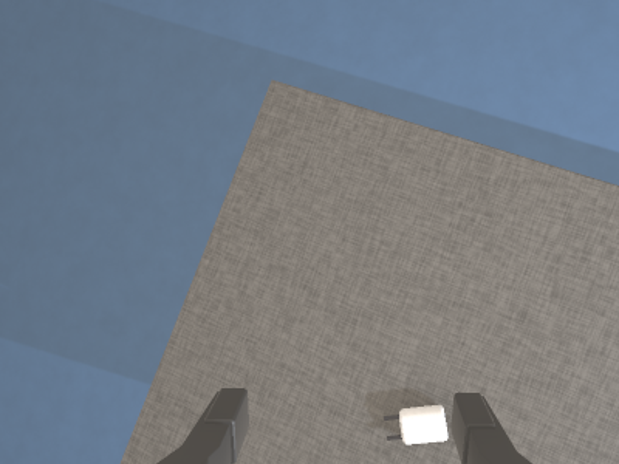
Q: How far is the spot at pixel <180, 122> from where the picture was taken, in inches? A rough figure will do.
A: About 56 inches.
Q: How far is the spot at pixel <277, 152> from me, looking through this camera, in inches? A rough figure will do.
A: About 20 inches.
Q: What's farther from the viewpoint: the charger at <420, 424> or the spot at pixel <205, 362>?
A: The spot at pixel <205, 362>.
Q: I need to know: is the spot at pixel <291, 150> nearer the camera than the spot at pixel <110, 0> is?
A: Yep.
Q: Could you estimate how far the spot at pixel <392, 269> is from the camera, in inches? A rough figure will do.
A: About 18 inches.
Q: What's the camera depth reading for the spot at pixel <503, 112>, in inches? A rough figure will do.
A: About 45 inches.
